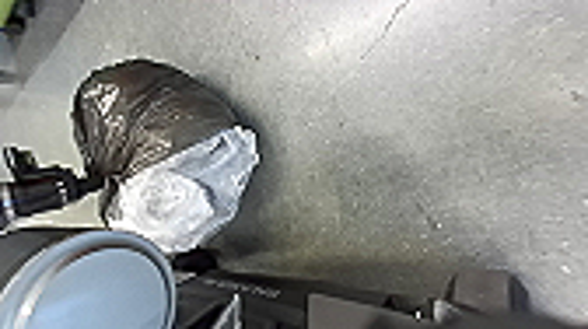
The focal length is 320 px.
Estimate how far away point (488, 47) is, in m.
0.378
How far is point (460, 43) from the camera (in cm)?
39.4
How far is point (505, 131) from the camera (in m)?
0.378
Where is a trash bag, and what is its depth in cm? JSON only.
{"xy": [166, 145], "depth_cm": 46.7}
